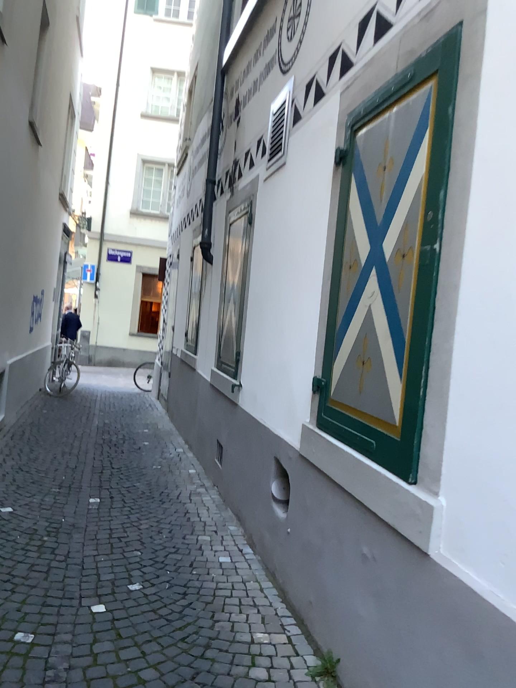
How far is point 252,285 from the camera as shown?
429 centimetres

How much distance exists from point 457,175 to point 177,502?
339cm

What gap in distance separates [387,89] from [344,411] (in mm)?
1357

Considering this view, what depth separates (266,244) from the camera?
4.06 m

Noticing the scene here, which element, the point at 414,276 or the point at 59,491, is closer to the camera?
the point at 414,276

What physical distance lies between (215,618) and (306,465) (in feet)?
2.75

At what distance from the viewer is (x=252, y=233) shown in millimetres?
4430

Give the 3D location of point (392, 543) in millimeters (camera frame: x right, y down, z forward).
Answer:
(469, 715, 1979)

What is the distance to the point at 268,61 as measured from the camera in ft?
14.8

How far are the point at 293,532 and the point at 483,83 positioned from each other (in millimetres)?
2252

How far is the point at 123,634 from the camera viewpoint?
252cm

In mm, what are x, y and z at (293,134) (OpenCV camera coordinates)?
(228, -1280, 3617)

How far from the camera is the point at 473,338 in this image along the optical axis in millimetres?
1658

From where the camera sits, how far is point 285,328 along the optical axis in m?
3.48

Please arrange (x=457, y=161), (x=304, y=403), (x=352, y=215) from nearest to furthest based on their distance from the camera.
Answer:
(x=457, y=161) → (x=352, y=215) → (x=304, y=403)

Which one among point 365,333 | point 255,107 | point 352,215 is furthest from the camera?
point 255,107

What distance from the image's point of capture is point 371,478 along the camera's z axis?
2170 mm

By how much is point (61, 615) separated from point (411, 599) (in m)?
1.68

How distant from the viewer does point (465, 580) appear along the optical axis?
159cm

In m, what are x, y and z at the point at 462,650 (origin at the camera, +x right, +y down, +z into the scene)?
(0.55, 0.84, 1.53)

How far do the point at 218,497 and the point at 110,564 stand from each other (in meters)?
1.55

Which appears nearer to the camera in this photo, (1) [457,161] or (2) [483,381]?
(2) [483,381]

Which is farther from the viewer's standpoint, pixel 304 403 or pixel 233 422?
pixel 233 422
